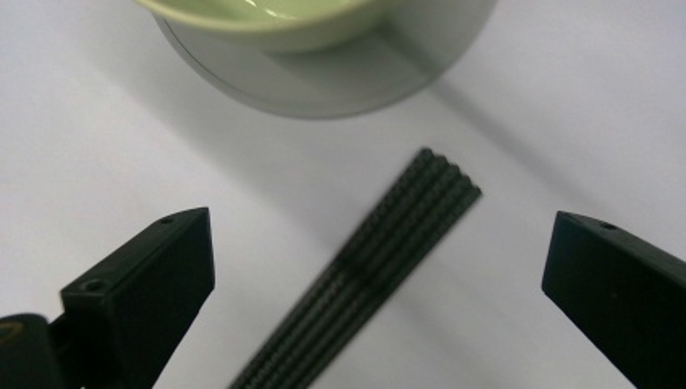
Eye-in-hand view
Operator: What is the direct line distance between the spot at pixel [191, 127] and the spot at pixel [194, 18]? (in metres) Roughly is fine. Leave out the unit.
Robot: 0.08
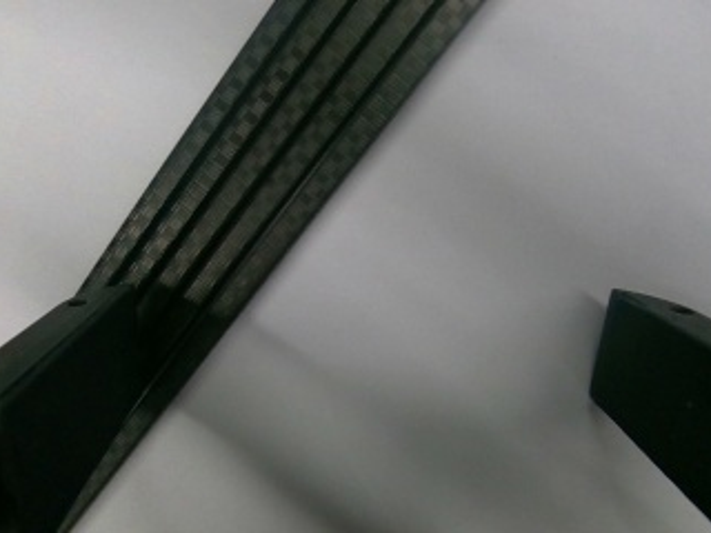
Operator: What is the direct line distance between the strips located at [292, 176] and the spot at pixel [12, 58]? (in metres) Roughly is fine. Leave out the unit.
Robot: 0.06
